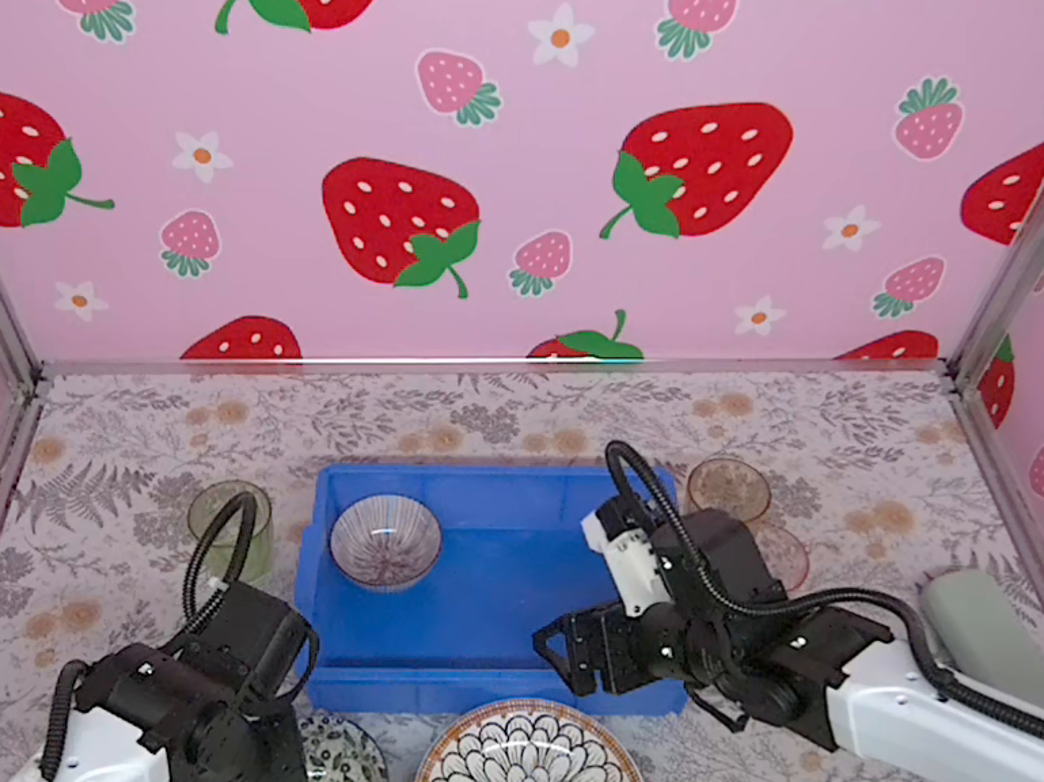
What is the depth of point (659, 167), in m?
1.068
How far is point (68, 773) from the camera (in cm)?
51.8
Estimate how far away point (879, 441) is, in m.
1.169
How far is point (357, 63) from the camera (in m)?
0.957
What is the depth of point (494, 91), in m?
1.007
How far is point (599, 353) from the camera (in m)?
1.280
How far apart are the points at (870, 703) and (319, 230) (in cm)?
78.7
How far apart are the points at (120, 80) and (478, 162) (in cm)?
36.9
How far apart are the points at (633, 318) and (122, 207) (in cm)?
61.8
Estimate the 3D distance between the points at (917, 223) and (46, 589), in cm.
104.0
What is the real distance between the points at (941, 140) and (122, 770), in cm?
100.4
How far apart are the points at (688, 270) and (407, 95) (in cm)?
39.1
